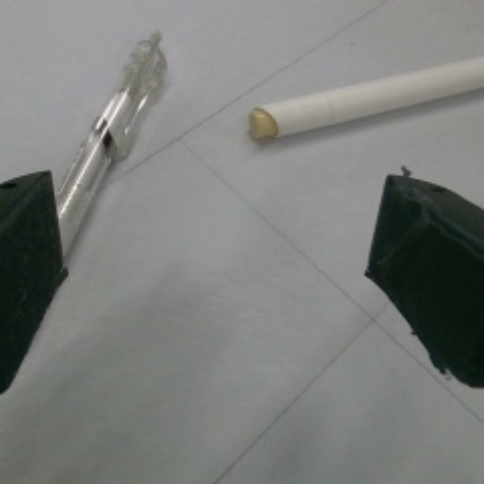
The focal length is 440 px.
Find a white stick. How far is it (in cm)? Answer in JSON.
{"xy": [414, 85], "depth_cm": 16.7}
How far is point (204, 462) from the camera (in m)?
0.115
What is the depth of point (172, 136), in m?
0.165
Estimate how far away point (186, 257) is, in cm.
14.2
